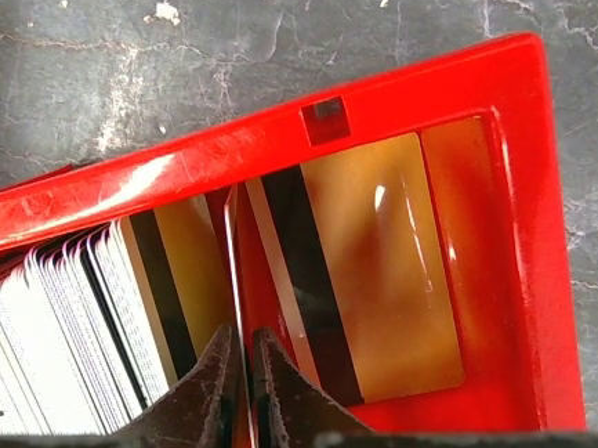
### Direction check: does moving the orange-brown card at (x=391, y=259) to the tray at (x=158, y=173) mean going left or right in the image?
Left.

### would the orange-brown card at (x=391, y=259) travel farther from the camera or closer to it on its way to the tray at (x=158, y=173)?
Closer.

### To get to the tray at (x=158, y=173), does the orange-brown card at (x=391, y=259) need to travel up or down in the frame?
Up.

